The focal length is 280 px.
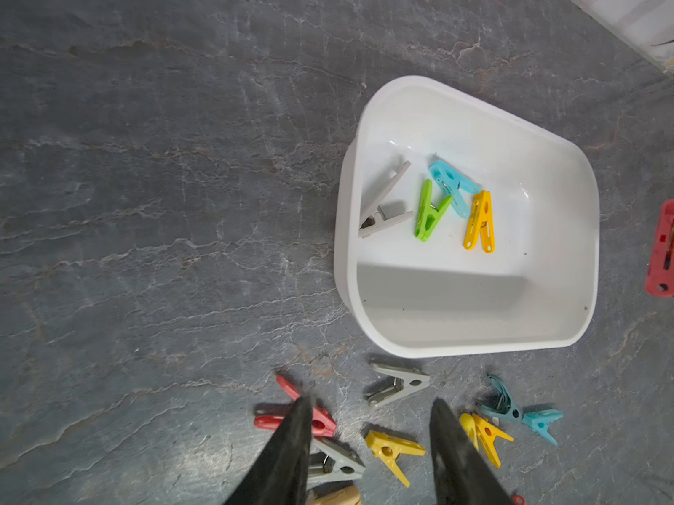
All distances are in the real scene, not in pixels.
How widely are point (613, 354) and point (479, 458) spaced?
1.497 ft

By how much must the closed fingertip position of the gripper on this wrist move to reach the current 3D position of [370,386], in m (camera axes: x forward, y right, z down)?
(0.130, 0.017, 0.051)

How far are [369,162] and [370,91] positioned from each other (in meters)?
0.057

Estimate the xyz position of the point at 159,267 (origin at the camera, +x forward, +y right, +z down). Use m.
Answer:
(0.180, -0.104, 0.008)

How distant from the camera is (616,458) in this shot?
13.69 inches

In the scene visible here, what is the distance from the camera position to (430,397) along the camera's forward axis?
9.64 inches

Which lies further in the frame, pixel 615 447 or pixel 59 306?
pixel 615 447

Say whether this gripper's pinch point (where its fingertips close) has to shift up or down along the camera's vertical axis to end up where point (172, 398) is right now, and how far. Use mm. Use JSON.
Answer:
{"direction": "down", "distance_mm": 32}

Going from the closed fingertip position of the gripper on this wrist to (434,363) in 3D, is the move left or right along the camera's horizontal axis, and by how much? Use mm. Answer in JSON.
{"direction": "right", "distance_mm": 78}

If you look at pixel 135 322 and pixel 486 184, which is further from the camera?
pixel 486 184

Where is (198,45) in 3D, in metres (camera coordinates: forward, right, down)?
(0.189, -0.087, -0.123)

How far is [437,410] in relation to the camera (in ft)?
0.269

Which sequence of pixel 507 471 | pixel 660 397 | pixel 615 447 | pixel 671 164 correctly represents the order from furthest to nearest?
pixel 671 164 → pixel 660 397 → pixel 615 447 → pixel 507 471

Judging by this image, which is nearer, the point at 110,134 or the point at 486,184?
the point at 110,134

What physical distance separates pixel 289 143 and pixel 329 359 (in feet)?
0.498

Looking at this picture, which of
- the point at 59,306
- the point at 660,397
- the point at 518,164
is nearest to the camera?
the point at 59,306

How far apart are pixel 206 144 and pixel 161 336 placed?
0.372 feet

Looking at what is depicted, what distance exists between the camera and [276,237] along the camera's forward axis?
20.4cm

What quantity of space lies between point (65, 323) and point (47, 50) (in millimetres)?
135

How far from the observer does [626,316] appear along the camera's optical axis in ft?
1.186

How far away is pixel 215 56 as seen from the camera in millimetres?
192

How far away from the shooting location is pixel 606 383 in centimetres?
34.2

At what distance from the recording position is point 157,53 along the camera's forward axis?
7.14 inches

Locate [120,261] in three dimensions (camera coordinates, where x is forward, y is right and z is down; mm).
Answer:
(174, -121, 4)

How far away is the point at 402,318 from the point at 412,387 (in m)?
0.053

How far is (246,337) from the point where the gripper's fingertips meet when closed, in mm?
122

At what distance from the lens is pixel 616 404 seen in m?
0.351
